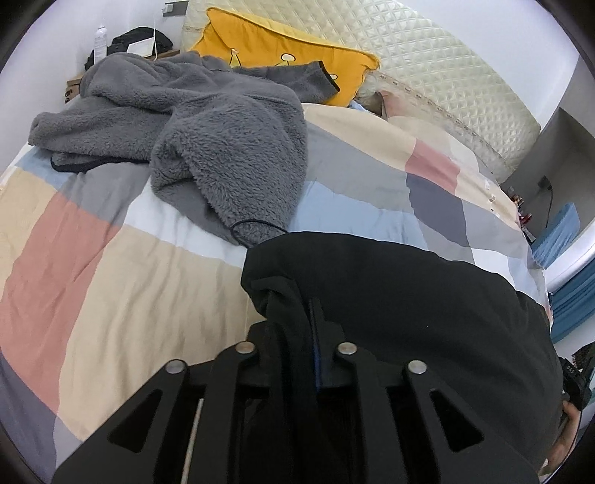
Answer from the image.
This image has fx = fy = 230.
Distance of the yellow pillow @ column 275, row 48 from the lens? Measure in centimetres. It's about 51.5 centimeters away.
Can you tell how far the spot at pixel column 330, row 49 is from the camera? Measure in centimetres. Around 51.2 centimeters.
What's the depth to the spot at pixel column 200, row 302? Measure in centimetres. The depth is 19.3 centimeters.
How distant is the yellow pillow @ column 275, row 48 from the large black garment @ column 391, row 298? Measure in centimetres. Best guess: 75.6 centimeters.
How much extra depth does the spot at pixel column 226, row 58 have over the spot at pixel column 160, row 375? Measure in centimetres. About 43.1 centimeters.
